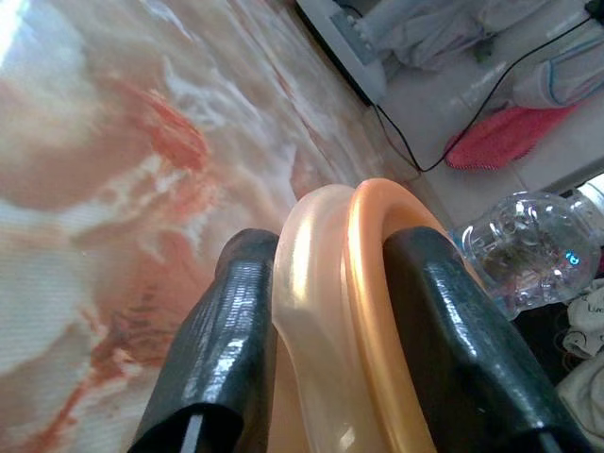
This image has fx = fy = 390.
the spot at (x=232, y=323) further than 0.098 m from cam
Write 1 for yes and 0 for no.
0
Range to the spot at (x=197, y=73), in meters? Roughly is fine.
0.22 m
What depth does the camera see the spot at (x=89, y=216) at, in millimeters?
114 mm
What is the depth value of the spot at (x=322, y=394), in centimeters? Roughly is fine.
7 cm
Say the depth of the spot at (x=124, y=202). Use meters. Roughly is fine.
0.13 m
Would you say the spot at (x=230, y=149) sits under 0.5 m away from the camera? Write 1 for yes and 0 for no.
1
